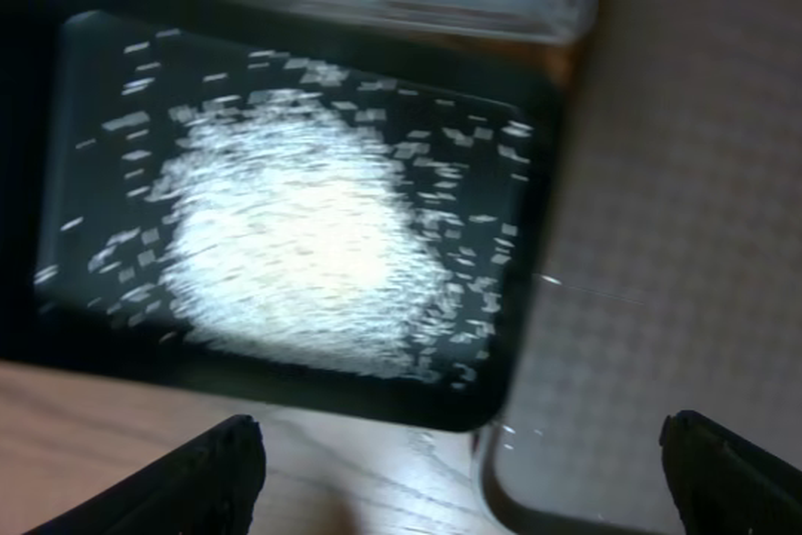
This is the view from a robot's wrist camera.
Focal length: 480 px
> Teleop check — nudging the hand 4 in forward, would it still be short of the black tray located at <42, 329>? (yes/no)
yes
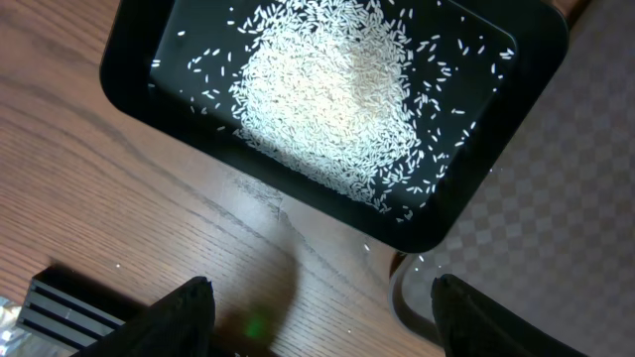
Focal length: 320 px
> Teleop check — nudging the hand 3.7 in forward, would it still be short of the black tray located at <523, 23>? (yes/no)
yes
